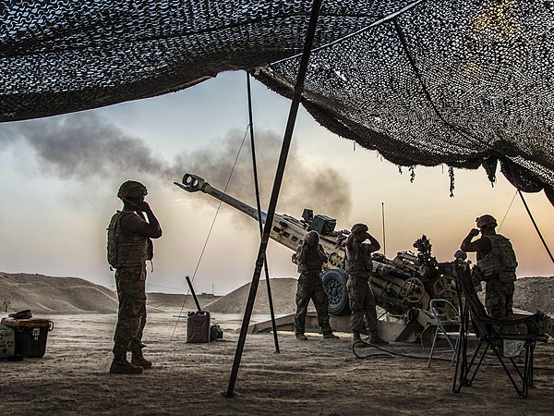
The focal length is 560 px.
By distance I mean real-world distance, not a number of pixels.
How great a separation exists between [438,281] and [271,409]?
19.7ft

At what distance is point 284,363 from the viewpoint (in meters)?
5.65

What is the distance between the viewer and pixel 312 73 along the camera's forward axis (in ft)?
17.5

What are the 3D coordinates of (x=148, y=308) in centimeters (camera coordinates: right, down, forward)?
(-493, 384, 2151)

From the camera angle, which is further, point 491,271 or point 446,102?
point 491,271

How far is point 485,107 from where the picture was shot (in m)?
5.21

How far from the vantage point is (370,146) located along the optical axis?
21.9 ft

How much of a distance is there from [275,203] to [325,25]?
149 centimetres

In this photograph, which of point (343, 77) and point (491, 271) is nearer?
point (343, 77)

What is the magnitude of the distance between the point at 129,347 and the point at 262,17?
3140 millimetres

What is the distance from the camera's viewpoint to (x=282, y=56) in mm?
4574

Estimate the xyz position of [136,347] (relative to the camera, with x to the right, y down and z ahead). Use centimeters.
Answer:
(-131, 130, 524)

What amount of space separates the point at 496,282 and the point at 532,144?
76.6 inches

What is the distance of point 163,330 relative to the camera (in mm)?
10590

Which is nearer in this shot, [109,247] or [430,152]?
[109,247]

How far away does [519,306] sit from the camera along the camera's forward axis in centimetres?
1967

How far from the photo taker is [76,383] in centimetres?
424

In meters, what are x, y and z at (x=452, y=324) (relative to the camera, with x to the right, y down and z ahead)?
(2.46, 1.62, 7.87)

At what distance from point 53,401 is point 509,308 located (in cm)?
539

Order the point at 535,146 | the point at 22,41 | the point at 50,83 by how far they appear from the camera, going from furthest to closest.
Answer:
the point at 535,146 → the point at 50,83 → the point at 22,41

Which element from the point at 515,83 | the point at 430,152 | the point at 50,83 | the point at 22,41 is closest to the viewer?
the point at 22,41

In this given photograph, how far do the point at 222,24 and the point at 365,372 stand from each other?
3348 millimetres

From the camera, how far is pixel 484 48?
4.26 m
